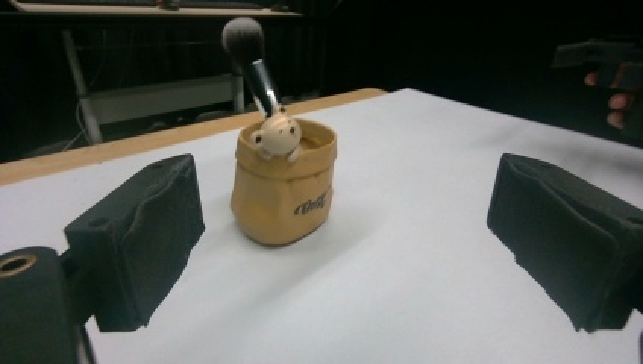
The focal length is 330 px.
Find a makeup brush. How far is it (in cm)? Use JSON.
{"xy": [241, 34], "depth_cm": 24.8}
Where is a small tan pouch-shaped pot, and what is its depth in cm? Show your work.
Position in the image: (282, 190)
Edges: (236, 176), (331, 186)
Apparent size = sqrt((331 - 236)**2 + (186 - 176)**2) = 96 px
Physical size ~ 7.3 cm
Distance from the camera = focal length * physical size / apparent size = 330 * 7.3 / 96 = 25.1 cm
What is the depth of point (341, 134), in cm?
47.2
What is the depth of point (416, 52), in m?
1.34
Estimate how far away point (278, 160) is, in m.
0.22
